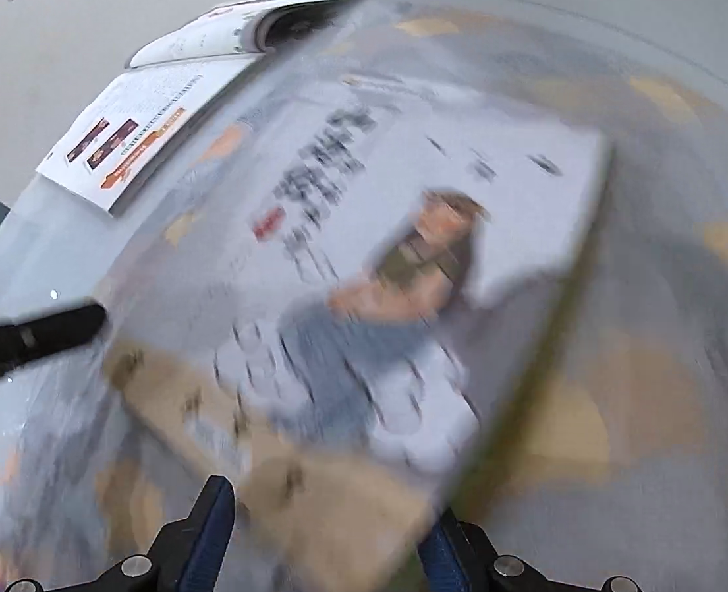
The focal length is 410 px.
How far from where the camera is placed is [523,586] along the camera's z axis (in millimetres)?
67

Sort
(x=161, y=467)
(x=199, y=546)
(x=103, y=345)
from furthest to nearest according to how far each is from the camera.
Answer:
(x=103, y=345)
(x=161, y=467)
(x=199, y=546)

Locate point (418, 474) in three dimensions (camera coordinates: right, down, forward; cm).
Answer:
(1.8, 5.4, 11.6)

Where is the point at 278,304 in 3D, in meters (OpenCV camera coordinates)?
(-0.036, 0.003, 0.168)

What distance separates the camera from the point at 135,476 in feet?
0.533

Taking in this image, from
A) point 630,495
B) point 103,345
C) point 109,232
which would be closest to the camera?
point 630,495

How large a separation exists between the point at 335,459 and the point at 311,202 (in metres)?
0.122

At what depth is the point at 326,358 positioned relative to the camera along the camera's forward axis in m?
0.148

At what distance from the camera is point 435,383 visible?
5.17 inches

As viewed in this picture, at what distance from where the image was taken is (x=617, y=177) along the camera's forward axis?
179mm

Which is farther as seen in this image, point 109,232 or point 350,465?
point 109,232

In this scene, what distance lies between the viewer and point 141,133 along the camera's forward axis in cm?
31.5

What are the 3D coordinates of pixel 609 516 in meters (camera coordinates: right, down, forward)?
(0.092, 0.072, 0.111)

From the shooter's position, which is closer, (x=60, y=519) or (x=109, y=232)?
(x=60, y=519)

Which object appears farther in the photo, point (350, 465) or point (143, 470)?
point (143, 470)

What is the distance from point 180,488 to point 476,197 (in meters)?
0.184

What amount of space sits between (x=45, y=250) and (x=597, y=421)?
0.423 m

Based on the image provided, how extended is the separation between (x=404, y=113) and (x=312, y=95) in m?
0.078

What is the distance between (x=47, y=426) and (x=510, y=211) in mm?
291

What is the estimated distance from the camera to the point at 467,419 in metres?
0.122

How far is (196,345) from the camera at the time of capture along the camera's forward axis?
0.171 m

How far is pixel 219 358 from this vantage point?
163mm

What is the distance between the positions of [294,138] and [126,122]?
0.243 meters
